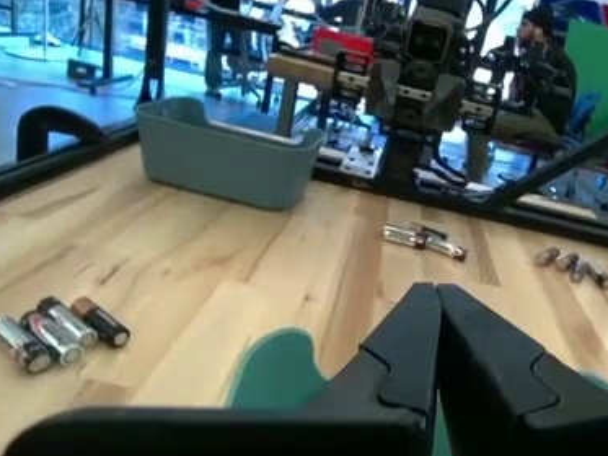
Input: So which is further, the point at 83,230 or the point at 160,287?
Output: Probably the point at 83,230.
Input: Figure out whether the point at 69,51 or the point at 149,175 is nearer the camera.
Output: The point at 149,175 is in front.
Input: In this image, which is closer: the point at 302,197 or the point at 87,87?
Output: That would be the point at 302,197.
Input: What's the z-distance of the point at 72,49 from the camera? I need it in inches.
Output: Around 153.8 in.
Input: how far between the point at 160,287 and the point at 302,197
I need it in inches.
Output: I get 10.2 in.
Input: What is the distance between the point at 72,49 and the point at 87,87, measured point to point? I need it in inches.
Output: Estimated: 15.3 in.
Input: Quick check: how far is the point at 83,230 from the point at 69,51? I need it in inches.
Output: Estimated: 153.4 in.
